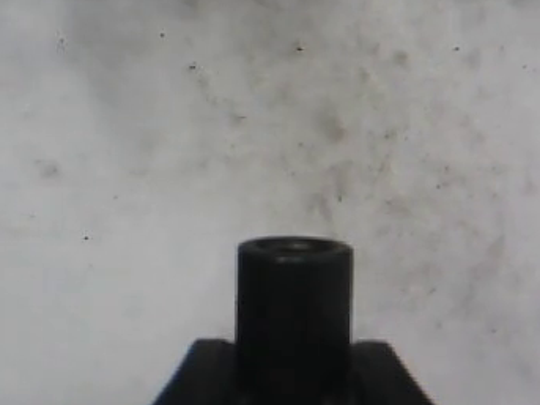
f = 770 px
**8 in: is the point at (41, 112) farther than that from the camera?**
yes

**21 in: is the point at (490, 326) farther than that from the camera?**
no

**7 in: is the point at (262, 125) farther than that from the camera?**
yes

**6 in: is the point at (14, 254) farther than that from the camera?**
yes

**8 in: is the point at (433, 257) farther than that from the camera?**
yes

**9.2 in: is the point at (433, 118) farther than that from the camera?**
yes

